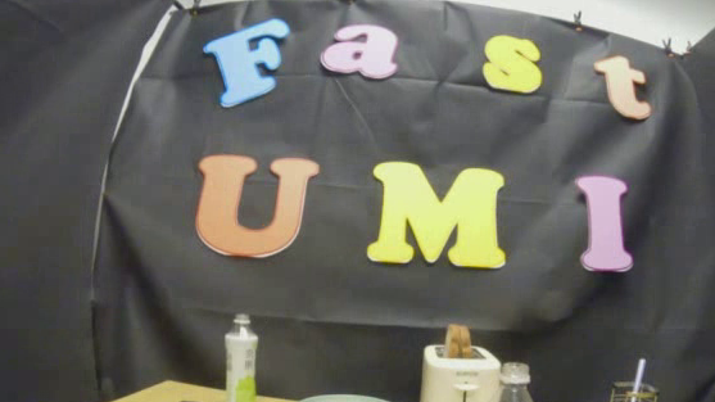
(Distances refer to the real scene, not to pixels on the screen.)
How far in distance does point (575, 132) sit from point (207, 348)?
45.75 inches

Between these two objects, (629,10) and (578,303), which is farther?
(629,10)

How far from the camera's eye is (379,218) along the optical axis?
3.269 feet

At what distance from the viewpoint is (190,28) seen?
4.019ft

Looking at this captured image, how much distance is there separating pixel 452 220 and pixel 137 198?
80.1 centimetres

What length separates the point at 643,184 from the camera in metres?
0.991

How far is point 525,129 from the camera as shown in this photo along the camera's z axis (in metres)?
1.071

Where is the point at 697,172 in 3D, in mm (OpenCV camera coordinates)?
(1073, -183, 1002)

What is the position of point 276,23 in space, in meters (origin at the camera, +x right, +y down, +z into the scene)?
(-0.272, -0.679, 1.219)

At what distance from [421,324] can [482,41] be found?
98.3cm

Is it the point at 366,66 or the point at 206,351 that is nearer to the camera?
the point at 206,351

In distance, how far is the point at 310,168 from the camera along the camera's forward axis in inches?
41.02

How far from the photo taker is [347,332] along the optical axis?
2.892ft

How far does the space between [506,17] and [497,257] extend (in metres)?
0.954

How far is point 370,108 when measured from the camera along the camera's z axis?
110.5cm

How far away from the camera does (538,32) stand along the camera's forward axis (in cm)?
120.0

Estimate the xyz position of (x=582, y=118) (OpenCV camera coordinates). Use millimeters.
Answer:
(636, -310, 1067)

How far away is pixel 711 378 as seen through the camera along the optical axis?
776 mm

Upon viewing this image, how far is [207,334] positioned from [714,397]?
1470 mm

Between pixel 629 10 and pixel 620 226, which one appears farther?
pixel 629 10

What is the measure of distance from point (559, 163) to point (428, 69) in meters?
0.475
